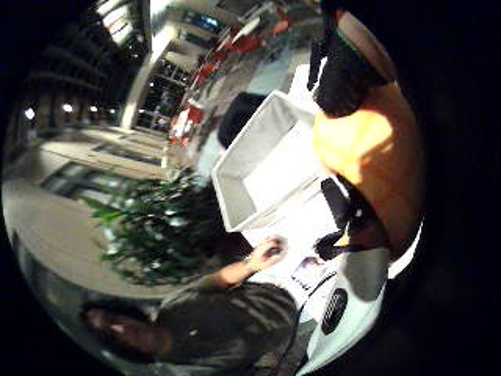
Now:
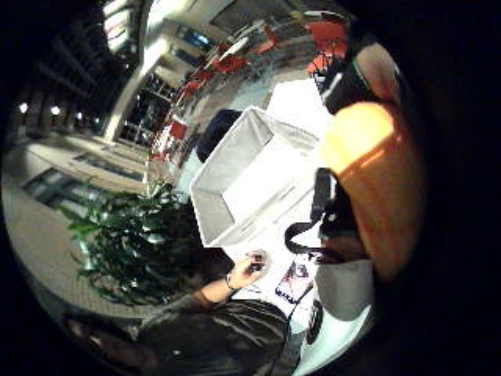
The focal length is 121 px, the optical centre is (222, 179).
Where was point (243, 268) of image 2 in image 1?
[261, 252]
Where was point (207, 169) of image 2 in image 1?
[231, 156]
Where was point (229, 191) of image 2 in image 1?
[251, 177]
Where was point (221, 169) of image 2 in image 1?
[244, 156]
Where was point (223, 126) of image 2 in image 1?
[243, 110]
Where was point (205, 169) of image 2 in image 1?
[229, 155]
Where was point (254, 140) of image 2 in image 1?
[277, 126]
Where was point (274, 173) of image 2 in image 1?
[297, 160]
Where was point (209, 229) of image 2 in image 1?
[232, 214]
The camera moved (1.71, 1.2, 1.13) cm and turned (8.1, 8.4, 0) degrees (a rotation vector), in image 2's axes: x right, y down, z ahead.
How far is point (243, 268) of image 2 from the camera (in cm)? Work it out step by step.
Match in image 1: (261, 252)
Lens distortion: too large to triangulate
Estimated depth ~ 26.6 cm
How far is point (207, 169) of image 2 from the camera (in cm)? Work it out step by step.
Match in image 1: (231, 156)
Lens distortion: small
Corrected for the turn = (231, 156) rotated by (-8.1, -8.4, 0) degrees = (213, 173)
Shift in x = 213 - 207 = 6 px, too small to triangulate
Estimated depth ~ 40.4 cm
